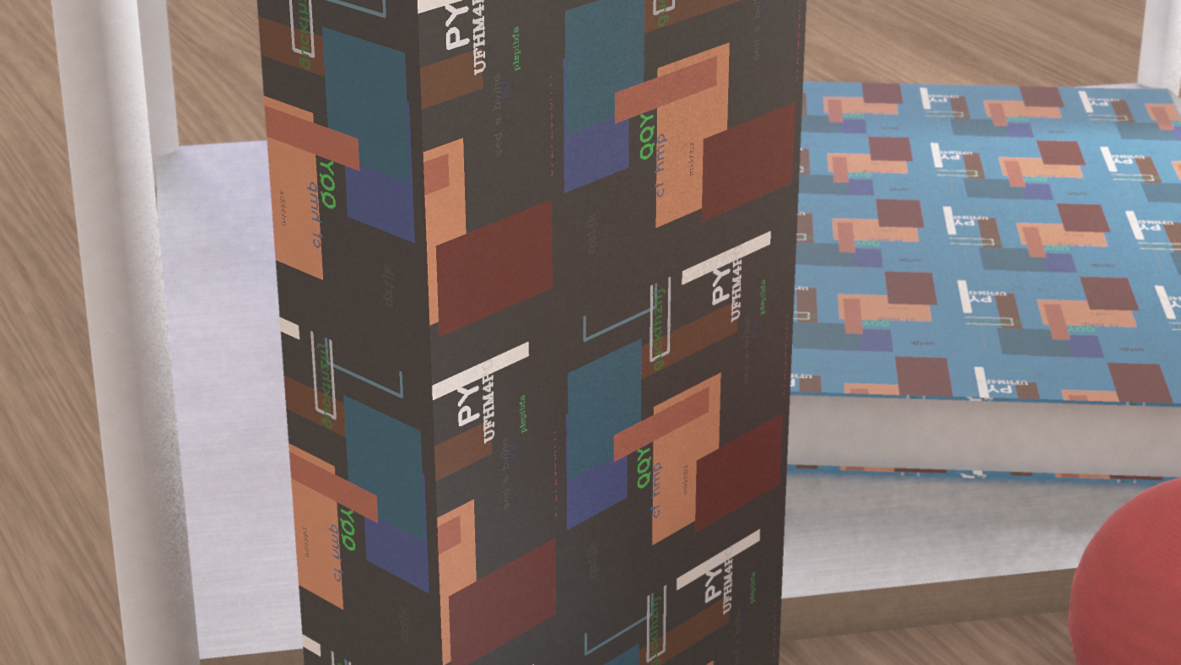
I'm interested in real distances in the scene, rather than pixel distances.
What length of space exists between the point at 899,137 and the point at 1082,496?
0.19 meters

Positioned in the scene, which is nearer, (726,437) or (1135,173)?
(726,437)

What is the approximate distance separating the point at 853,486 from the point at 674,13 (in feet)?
0.65

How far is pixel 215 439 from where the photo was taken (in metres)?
0.54

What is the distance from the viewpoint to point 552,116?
0.34 m

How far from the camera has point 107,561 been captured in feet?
1.68

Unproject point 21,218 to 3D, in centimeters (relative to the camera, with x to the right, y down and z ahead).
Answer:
(-18.4, -3.7, 70.2)

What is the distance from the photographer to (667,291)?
37.2 cm

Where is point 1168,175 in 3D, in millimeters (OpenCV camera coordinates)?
(171, -46, 642)

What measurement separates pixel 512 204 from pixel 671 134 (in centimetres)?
3.7

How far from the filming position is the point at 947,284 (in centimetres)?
57.2

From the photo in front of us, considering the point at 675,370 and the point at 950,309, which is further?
the point at 950,309

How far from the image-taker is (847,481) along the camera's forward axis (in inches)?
20.57

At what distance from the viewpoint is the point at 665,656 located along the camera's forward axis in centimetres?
40.5

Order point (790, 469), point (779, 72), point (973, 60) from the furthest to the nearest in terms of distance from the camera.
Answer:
point (973, 60) > point (790, 469) > point (779, 72)

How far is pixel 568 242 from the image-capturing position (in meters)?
0.35

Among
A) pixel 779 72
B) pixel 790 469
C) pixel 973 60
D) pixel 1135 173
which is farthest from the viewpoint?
pixel 973 60

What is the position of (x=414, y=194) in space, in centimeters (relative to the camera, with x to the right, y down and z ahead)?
(-2.6, -2.0, 32.2)

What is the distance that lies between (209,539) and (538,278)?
0.18 m

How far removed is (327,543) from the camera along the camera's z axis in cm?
36.9

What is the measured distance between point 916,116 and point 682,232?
1.098 feet

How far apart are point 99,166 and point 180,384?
17.8 centimetres
